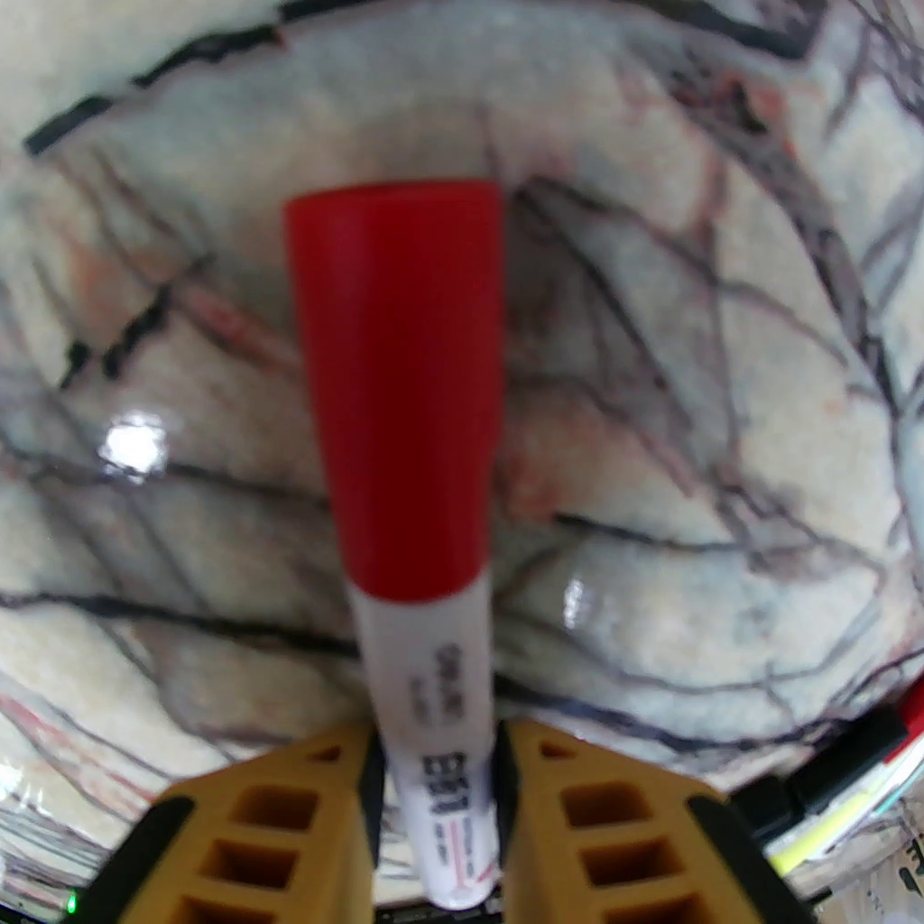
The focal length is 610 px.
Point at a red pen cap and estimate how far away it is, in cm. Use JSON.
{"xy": [396, 271], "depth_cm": 4.3}
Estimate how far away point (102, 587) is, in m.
0.07
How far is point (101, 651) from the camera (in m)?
0.07
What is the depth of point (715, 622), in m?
0.09
